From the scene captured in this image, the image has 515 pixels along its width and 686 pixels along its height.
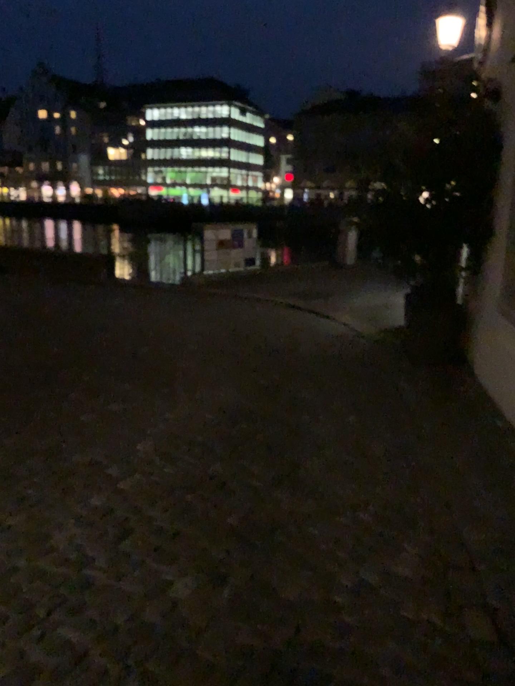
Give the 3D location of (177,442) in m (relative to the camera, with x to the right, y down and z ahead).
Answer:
(-0.46, 0.62, 3.31)

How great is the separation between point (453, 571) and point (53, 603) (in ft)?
4.79

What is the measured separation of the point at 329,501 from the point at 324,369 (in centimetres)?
225

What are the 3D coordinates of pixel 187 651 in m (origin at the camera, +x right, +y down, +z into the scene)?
(-0.21, 0.97, 1.76)

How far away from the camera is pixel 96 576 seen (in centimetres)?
208

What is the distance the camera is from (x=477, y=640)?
1844mm

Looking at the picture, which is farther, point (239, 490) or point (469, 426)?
point (469, 426)

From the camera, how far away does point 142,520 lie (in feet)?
8.09

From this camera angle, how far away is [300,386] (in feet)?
14.5

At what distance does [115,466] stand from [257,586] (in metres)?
1.20

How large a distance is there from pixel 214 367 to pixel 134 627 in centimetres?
309

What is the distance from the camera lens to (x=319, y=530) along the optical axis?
2434 millimetres

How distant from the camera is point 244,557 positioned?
2.23m

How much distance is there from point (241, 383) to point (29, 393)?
1.54 m

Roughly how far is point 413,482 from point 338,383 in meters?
1.66

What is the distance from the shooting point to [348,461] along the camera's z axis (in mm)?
3145

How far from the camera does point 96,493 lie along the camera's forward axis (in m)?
2.69

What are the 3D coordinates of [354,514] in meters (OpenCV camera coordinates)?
(0.44, 0.80, 2.58)

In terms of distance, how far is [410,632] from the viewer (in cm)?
186
